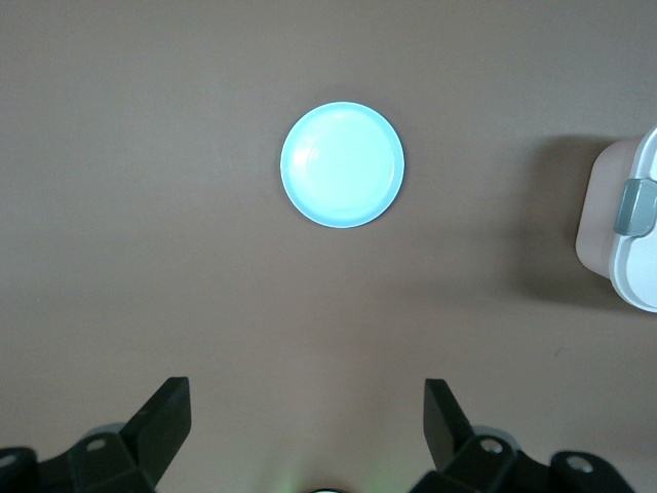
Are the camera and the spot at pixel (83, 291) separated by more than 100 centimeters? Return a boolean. false
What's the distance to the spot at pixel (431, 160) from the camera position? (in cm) approx. 60.5 centimeters
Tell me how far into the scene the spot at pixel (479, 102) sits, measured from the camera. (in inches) approx. 23.1 inches
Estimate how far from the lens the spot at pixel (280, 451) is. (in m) approx. 0.704 meters
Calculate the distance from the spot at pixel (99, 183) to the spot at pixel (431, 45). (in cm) approx. 56.1 centimeters
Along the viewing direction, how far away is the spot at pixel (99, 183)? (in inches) approx. 25.3 inches
